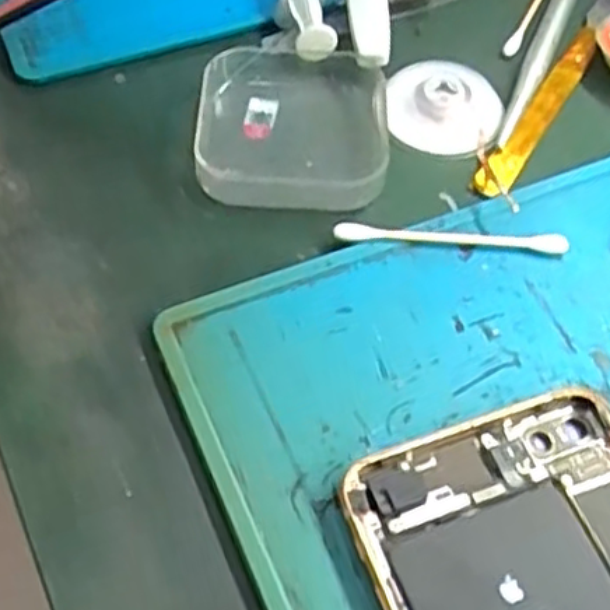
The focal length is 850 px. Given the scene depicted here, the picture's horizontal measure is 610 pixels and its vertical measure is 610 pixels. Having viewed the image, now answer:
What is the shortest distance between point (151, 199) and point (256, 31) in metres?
0.086

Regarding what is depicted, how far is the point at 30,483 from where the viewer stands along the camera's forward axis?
0.219 metres

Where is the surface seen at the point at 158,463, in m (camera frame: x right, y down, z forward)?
(-0.038, 0.041, 0.223)

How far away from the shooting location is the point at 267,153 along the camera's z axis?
288 millimetres

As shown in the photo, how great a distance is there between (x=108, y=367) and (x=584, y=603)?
13.4 cm

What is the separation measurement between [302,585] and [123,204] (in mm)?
129

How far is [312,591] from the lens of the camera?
0.209 m

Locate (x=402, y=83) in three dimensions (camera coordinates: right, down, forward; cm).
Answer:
(3.4, -7.8, 29.9)

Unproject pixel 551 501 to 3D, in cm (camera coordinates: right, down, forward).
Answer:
(6.2, 4.9, 21.9)

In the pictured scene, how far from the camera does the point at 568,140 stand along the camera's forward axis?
0.297m

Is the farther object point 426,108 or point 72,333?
point 426,108

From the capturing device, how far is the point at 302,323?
0.248m

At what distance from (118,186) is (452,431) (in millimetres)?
130

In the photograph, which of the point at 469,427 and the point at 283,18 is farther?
the point at 283,18

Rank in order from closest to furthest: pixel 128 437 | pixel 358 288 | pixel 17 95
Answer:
pixel 128 437
pixel 358 288
pixel 17 95

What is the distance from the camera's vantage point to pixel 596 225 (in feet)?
0.893

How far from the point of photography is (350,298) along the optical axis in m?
0.255

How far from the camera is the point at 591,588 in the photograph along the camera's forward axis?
20.7cm

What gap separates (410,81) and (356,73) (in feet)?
0.064

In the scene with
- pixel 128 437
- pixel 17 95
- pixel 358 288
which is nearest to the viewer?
pixel 128 437

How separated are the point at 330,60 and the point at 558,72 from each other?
0.084 m

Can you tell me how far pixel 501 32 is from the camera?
326mm
